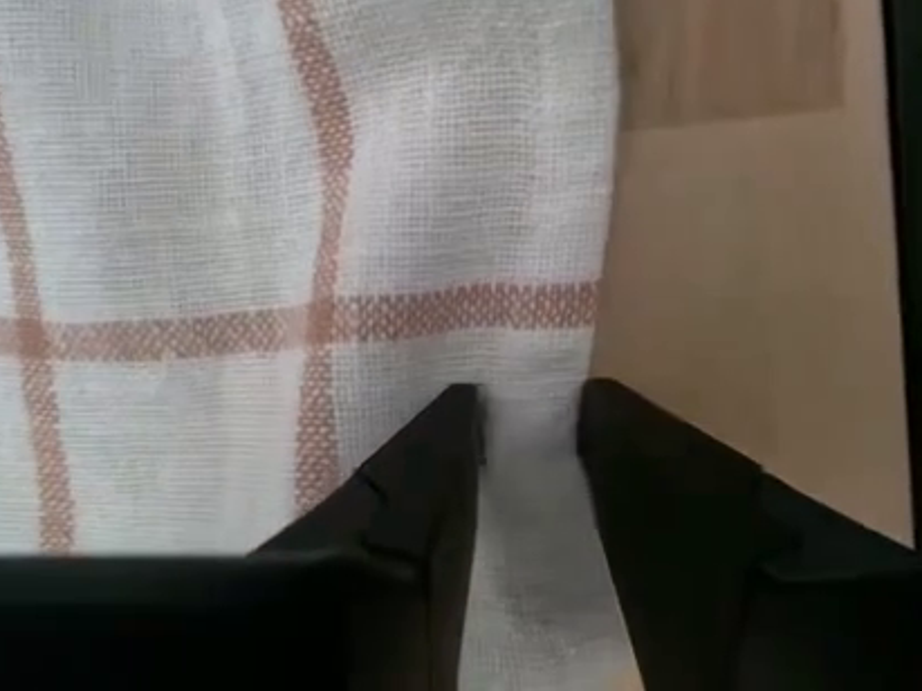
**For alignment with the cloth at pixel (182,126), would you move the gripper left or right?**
Left.

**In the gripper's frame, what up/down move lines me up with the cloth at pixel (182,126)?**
Up by 4.1 cm.

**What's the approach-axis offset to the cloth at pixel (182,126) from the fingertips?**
2.4 cm.

